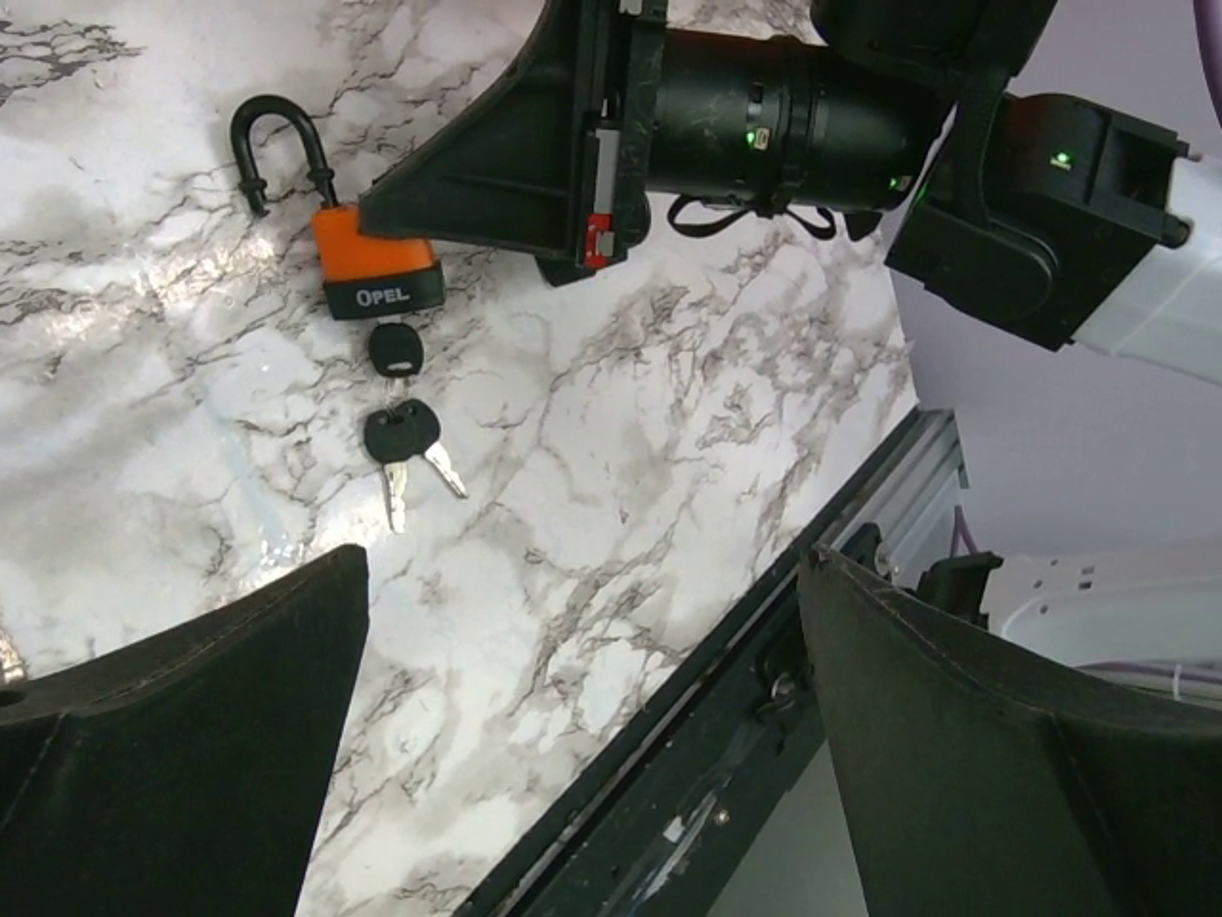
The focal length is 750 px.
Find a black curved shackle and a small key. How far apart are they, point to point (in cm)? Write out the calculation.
Black curved shackle: at (252, 109), depth ≈ 28.0 cm
Small key: at (417, 411), depth ≈ 33.0 cm
Difference across the image ≈ 12.1 cm
Depth difference = 33.0 - 28.0 = 5.0 cm
Distance = √(difference across the image² + depth difference²) = √(12.1² + 5.0²) = 13.1 cm
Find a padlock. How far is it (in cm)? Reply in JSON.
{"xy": [375, 277], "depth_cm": 29.3}
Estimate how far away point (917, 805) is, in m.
0.092
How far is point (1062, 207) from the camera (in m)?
0.240
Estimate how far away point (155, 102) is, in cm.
26.3
